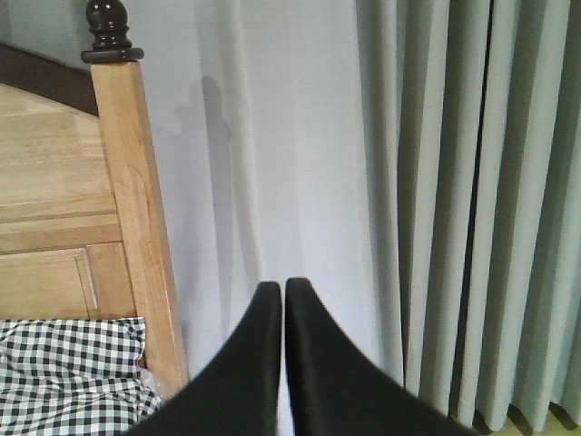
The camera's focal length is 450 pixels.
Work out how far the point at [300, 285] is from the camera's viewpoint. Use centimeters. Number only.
11.3
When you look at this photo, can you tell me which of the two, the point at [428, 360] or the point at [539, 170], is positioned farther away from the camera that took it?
point at [428, 360]
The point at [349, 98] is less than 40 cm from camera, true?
no
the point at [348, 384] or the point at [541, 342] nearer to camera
point at [348, 384]
